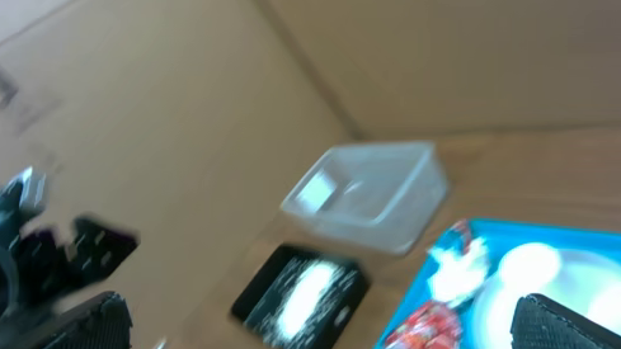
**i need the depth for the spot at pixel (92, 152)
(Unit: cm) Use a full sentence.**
In camera coordinates, the spot at pixel (92, 152) has a depth of 85.6 centimetres.

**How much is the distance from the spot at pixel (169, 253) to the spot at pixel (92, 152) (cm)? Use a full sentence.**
The estimated distance from the spot at pixel (92, 152) to the spot at pixel (169, 253) is 27.7 centimetres.

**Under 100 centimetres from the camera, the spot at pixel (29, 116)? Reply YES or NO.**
YES.

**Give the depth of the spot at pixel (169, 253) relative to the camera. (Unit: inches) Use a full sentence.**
The estimated depth of the spot at pixel (169, 253) from the camera is 37.6 inches.

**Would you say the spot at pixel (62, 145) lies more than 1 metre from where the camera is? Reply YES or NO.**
NO.

